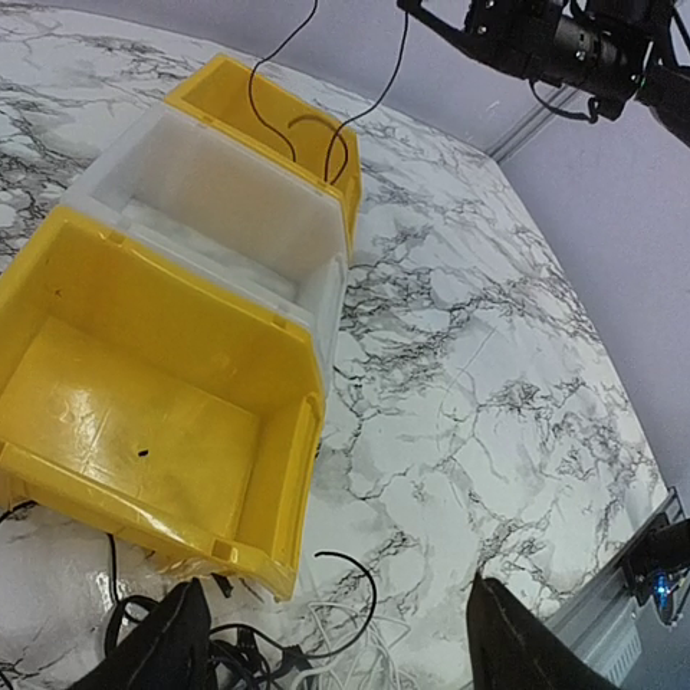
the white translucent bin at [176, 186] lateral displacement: left 4 in
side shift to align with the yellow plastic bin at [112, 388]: left 5 in
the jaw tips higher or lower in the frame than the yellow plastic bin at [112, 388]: lower
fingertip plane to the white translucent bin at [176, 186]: 10 in
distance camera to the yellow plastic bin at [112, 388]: 10 in
